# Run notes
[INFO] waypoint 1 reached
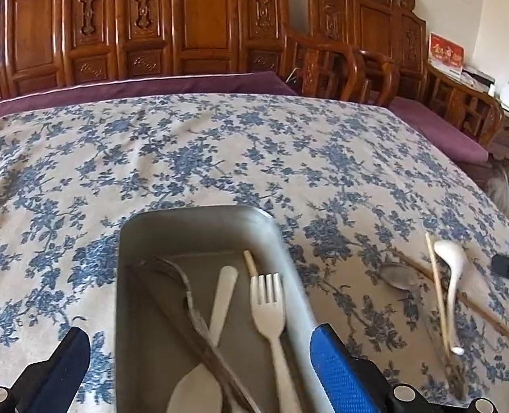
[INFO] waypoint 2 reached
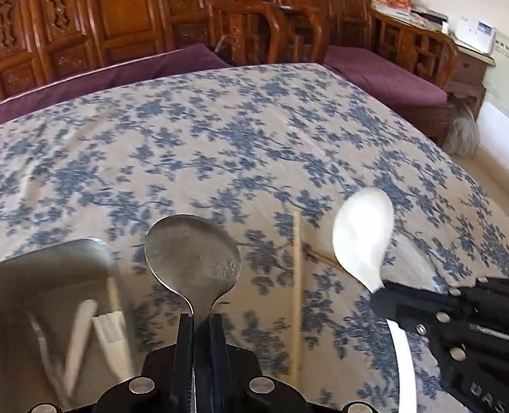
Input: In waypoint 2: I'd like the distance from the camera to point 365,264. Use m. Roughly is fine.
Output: ~0.18 m
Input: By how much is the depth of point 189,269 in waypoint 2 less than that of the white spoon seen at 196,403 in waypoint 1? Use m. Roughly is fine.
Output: 0.03 m
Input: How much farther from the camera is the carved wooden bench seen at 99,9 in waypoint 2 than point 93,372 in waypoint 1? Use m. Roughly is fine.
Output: 0.75 m
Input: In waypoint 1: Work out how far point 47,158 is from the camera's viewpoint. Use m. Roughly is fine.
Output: ~0.39 m
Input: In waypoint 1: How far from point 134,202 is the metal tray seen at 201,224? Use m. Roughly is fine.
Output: ~0.11 m
